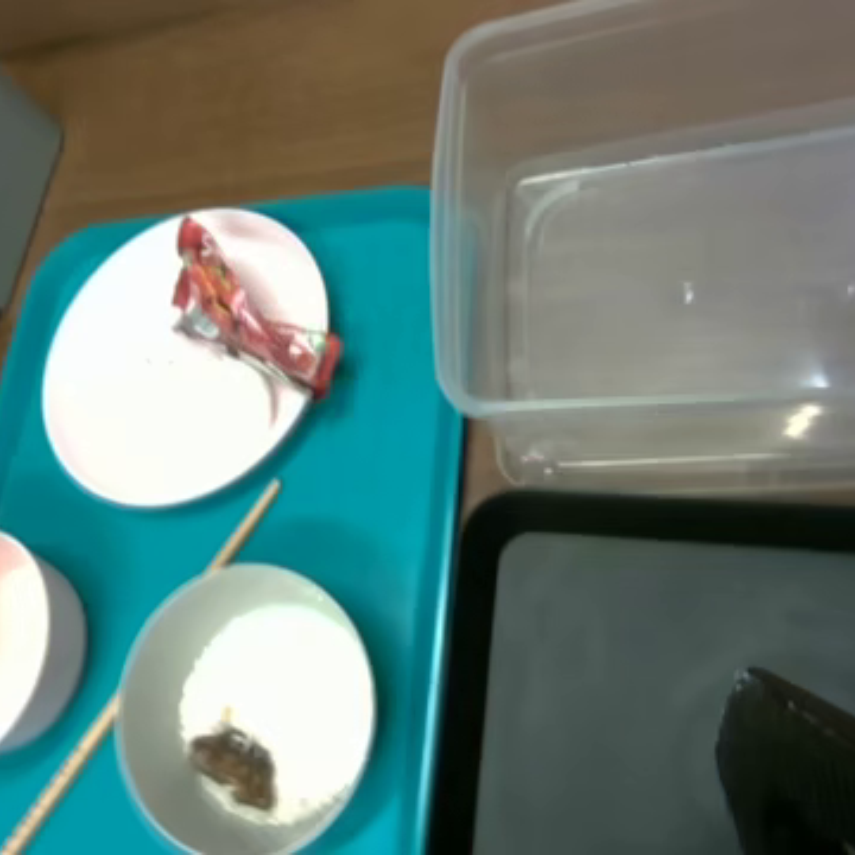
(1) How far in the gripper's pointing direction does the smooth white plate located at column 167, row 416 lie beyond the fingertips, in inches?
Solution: 13.1 inches ahead.
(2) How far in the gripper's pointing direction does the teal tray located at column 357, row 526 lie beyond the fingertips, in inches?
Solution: 10.1 inches ahead.
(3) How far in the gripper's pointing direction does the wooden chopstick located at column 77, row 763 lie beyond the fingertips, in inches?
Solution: 8.2 inches ahead.
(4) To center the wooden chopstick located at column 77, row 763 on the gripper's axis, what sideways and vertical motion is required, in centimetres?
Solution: The alignment correction needed for the wooden chopstick located at column 77, row 763 in the gripper frame is 13.8 centimetres to the left and 24.5 centimetres down.
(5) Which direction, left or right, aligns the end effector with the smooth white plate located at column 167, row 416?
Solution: Left!
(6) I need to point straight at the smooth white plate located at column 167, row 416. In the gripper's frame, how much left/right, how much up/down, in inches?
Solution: It's 4.2 inches to the left and 4.3 inches down in the gripper's frame.
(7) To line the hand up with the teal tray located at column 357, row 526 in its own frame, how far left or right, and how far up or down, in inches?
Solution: The sideways and vertical offset from the gripper's axis to the teal tray located at column 357, row 526 is 0.1 inches to the right and 5.3 inches down.
